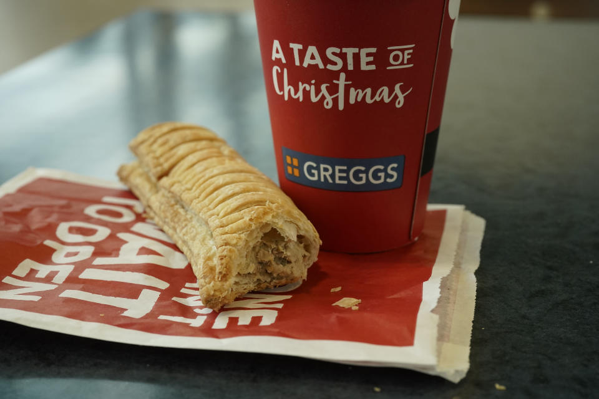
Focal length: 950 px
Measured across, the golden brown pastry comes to 0.047 meters.
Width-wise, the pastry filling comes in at 0.026 meters.
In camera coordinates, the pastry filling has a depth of 0.404 meters.
